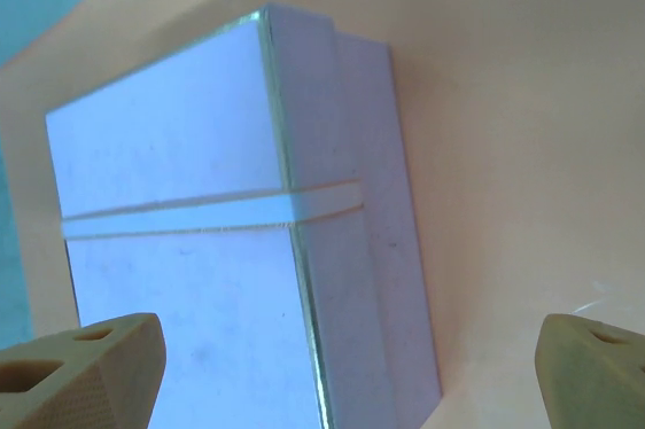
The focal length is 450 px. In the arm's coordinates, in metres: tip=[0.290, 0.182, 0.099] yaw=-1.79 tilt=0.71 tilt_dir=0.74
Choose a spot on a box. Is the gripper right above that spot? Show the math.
Box: at (189, 243)
Going straight down, the gripper lands at: (489, 248)
Error right in the picture ≈ -0.079 m
Error up in the picture ≈ 0.004 m
Picture right, in the arm's axes = (cos(yaw), sin(yaw)) = (cos(-1.79), sin(-1.79)) = (-0.217, -0.976)
Picture up, in the arm's axes = (-sin(yaw), cos(yaw)) = (0.976, -0.217)
Move = error right * picture right + error up * picture up = -0.079 * (-0.217, -0.976) + 0.004 * (0.976, -0.217) = (0.021, 0.076) m
New position = tip + move = (0.290, 0.182) + (0.021, 0.076) = (0.311, 0.258) m
Distance to move = sqrt(0.021^2 + 0.076^2) = 0.079 m
Lined up (within 0.02 m)? 0.079 >= 0.02, so no
